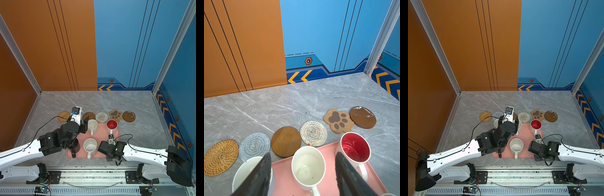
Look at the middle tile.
Input: The plain white mug at [308, 167]: lateral and vertical shift needed to align the TCP? (Unit: cm)
Output: Slide 1.8 cm to the right and 24.5 cm down.
Input: How far forward until the jaws are level with the plain white mug at [308, 167]? (Unit: cm)
Output: 14.6 cm forward.
